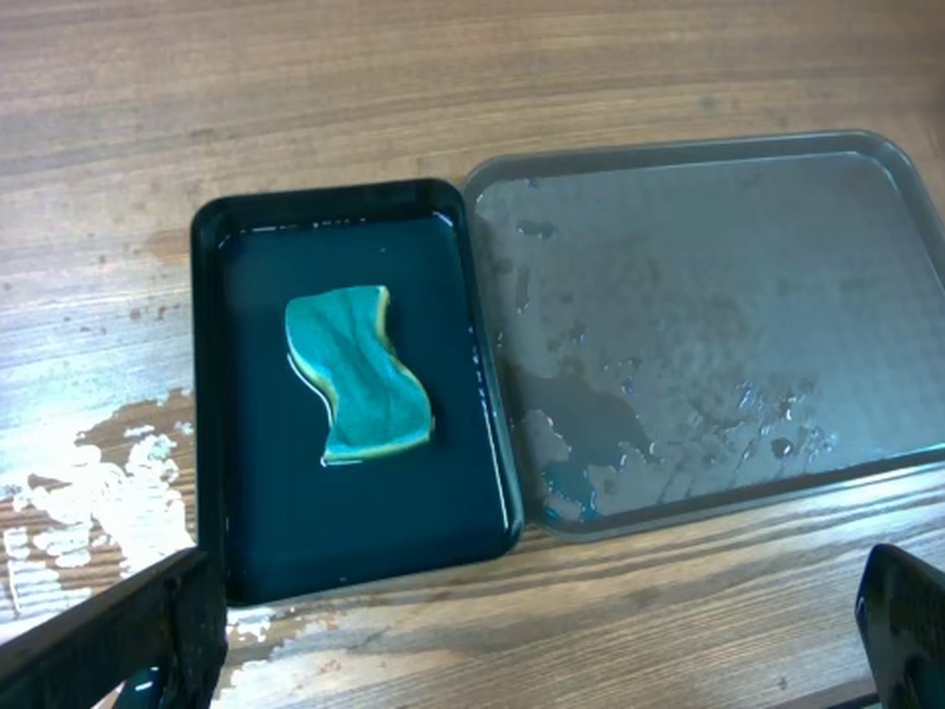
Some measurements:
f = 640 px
remaining TCP advance to the green sponge at x=341, y=355 - 30.1 cm.
the green sponge at x=341, y=355 side relative to gripper (left/right) - Left.
